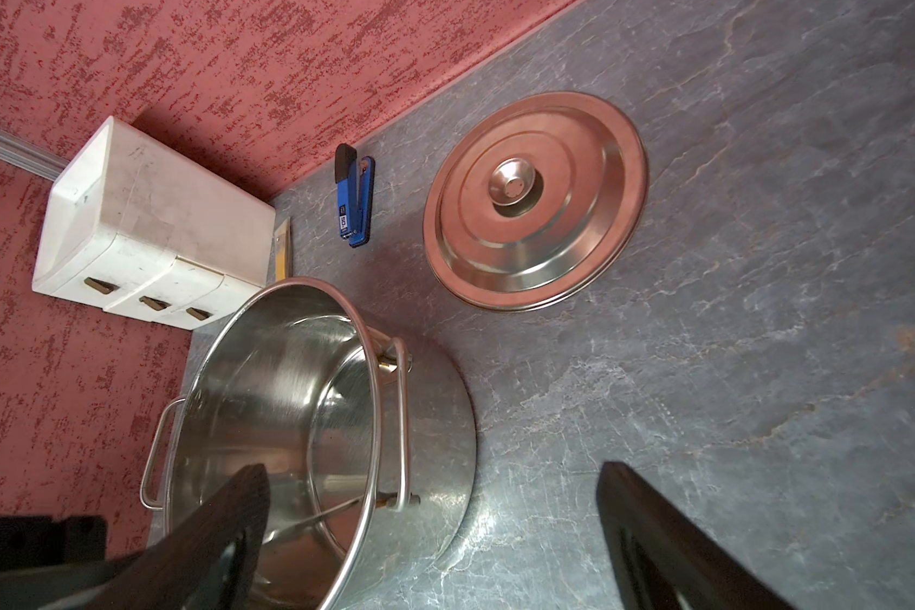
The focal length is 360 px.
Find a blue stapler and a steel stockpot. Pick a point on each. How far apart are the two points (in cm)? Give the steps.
Blue stapler: pixel (352, 170), depth ~ 57.1 cm
Steel stockpot: pixel (323, 396), depth ~ 48.7 cm
Gap in the image plane ~ 30.5 cm
Depth gap = 57.1 - 48.7 = 8.4 cm
Distance = sqrt(gap in the image plane**2 + depth gap**2) = sqrt(30.5**2 + 8.4**2) = 31.6 cm
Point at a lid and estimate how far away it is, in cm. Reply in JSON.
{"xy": [537, 198], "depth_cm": 39.9}
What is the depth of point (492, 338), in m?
0.396
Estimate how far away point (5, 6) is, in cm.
46.7
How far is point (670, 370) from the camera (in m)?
0.299
